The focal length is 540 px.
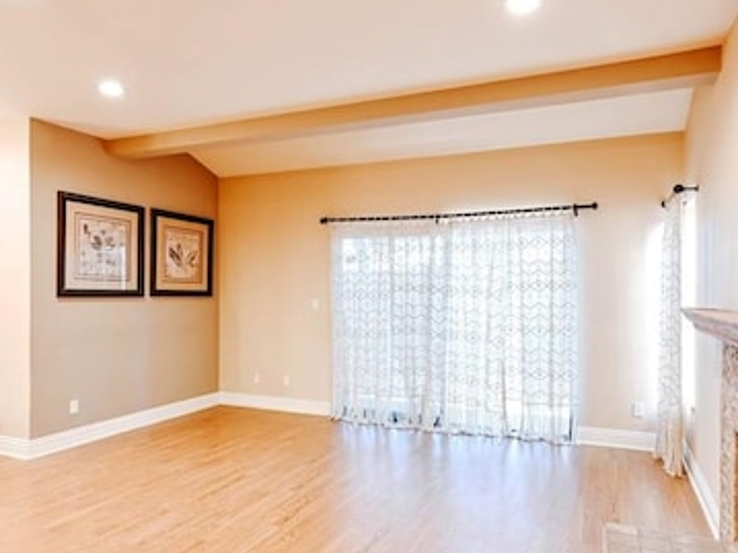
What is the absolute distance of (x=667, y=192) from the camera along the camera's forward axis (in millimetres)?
4281

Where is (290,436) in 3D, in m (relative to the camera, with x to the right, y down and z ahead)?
(-0.70, 1.43, 4.73)

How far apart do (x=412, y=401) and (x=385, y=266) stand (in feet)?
4.33

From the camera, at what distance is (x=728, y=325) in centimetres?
180

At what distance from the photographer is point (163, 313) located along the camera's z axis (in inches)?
211

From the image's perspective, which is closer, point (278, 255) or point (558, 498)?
point (558, 498)

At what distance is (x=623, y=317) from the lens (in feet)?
14.5

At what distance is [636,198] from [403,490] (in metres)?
2.94

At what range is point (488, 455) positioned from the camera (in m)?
4.19

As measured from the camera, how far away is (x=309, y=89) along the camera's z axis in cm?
352

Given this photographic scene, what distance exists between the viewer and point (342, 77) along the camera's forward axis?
10.8 feet

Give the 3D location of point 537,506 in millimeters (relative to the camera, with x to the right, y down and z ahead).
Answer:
(1006, 1382, 3177)

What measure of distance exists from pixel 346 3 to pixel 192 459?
3.32 meters

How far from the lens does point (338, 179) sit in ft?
18.2

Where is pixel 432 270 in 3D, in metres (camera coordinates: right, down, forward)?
(0.59, -0.05, 5.01)

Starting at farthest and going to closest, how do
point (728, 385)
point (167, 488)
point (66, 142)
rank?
point (66, 142) > point (167, 488) > point (728, 385)

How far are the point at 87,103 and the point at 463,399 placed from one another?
3.83 meters

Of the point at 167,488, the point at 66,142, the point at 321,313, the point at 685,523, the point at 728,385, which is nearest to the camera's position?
the point at 728,385

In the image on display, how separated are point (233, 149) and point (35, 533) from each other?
146 inches

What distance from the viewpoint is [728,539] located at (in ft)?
7.84

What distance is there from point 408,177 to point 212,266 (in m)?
2.44

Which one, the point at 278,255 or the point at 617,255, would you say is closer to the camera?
the point at 617,255

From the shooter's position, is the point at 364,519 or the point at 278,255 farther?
the point at 278,255
